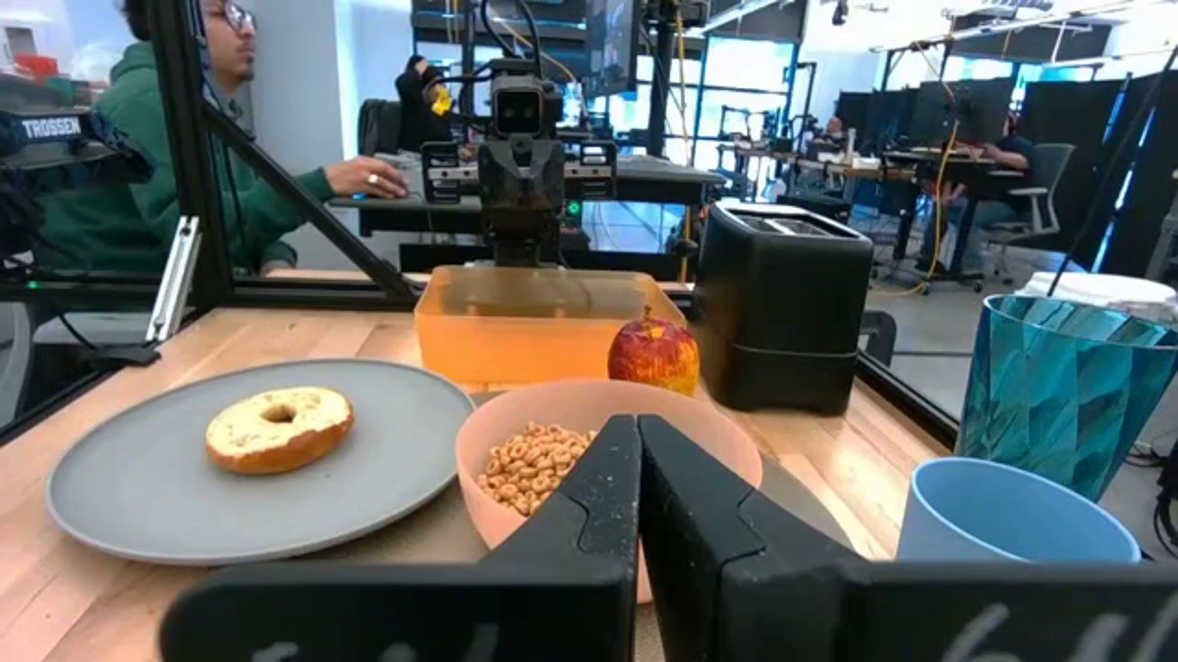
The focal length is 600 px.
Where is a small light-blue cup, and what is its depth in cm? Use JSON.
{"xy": [987, 513], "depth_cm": 28.1}
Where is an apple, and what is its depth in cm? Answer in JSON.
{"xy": [652, 350], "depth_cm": 46.7}
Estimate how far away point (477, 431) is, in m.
0.360
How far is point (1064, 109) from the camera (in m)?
3.993
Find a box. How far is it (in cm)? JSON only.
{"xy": [518, 324], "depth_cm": 54.2}
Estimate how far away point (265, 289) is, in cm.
73.9
